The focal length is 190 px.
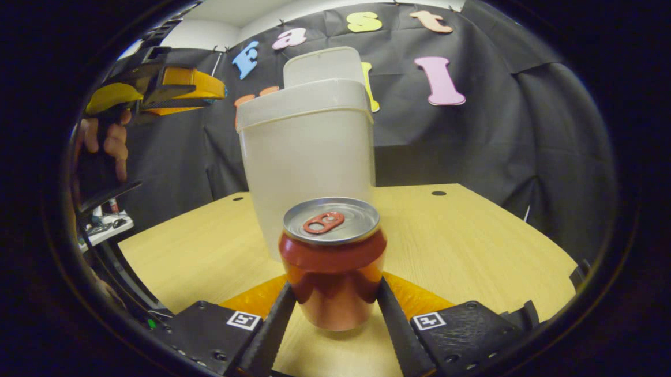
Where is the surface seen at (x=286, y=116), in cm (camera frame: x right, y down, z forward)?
(-6.7, -11.1, 22.6)

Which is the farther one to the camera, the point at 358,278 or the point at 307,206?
the point at 307,206

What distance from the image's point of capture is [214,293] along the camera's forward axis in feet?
0.650

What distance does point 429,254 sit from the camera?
10.69 inches

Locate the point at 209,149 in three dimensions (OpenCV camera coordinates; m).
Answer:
(-0.844, -0.303, 1.004)

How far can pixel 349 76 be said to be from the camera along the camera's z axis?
34.3 cm

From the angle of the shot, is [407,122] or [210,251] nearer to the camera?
[210,251]

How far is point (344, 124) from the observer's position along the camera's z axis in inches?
8.79

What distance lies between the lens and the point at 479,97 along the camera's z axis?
1.687ft

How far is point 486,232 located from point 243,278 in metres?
0.488

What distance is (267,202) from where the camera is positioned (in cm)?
26.8

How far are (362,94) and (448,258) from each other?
31.9cm

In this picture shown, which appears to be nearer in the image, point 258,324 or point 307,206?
point 258,324

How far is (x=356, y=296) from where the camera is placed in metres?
0.093

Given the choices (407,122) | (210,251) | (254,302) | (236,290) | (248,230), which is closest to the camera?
(254,302)

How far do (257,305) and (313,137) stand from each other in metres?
0.212

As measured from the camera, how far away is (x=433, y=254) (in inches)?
10.57

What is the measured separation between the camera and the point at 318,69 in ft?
1.161

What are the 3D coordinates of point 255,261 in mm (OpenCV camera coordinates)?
(-152, 155, 300)

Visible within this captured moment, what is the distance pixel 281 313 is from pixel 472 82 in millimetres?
971

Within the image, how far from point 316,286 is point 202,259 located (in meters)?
0.363

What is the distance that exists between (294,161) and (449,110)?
70.8cm

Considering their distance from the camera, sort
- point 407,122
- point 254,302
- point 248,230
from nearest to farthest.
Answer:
1. point 254,302
2. point 248,230
3. point 407,122
